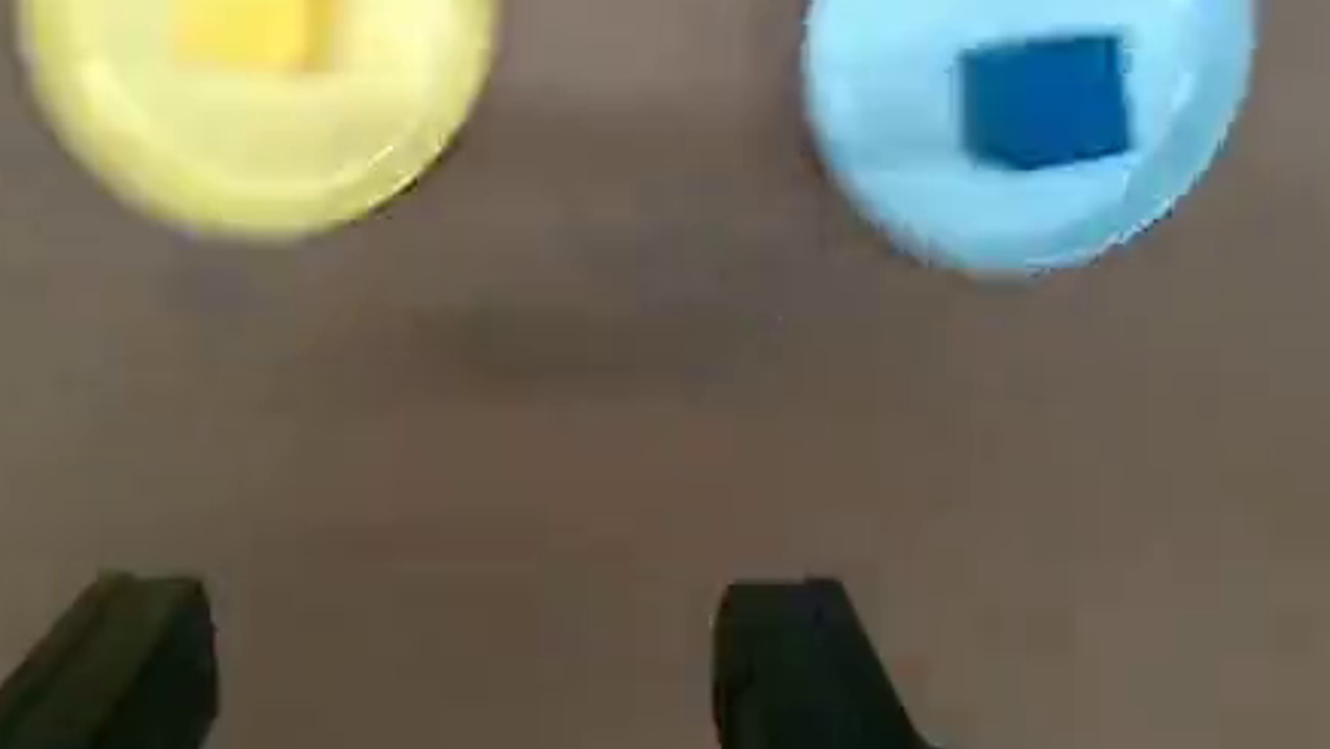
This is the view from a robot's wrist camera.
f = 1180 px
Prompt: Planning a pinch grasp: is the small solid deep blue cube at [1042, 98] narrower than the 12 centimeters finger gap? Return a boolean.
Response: true

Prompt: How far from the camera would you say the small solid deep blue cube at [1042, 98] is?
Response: 17.9 inches

